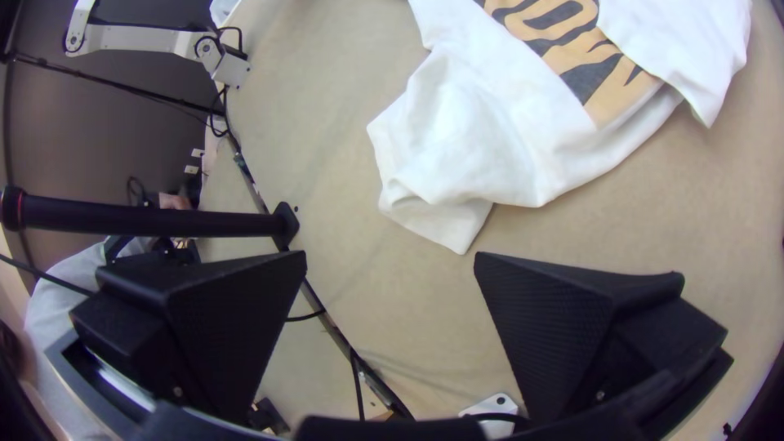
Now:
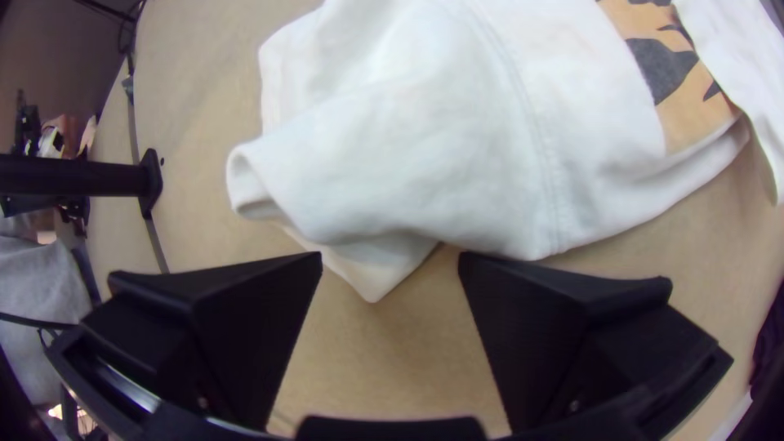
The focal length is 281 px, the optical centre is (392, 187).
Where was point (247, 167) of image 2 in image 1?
[397, 182]
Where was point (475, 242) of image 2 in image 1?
[501, 198]
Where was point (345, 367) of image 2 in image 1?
[450, 306]
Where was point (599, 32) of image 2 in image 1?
[543, 77]
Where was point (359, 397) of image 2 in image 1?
[461, 328]
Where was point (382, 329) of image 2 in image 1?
[470, 271]
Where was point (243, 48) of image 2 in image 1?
[349, 125]
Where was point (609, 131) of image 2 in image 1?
[556, 130]
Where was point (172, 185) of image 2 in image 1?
[309, 222]
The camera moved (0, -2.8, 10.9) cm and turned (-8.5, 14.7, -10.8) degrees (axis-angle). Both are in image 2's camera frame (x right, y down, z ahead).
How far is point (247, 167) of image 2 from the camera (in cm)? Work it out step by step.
Match in image 1: (397, 182)
Lens distortion: too large to triangulate
Depth by eye: about 7.2 cm
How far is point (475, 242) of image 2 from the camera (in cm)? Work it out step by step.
Match in image 1: (501, 198)
Lens distortion: small
With the camera's turn undone = (501, 198) rotated by (8.5, -14.7, 10.8) degrees = (424, 169)
Disparity in y = 169 - 242 = -73 px
Pixels from centre = 169 - 187 = -18 px
Depth = (focal length * move down - pixels from centre * move ahead) / disparity = (281 * (-2.8) - (-18) * 10.9) / (-73) = (-786.8 - (-196.2)) / (-73) = -590.6 / (-73) = 8.1 cm
